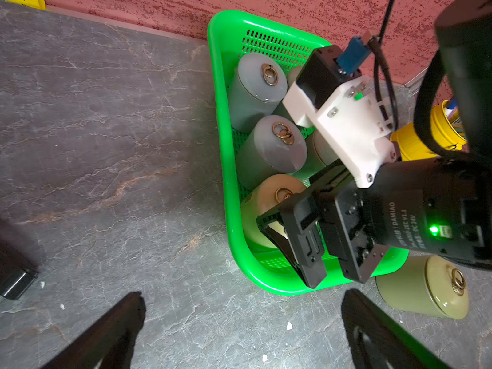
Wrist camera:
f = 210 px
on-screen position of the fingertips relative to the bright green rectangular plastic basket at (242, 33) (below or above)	Below.
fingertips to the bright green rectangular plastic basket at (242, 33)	36.6 cm.
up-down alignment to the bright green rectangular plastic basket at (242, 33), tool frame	Up by 13.9 cm.
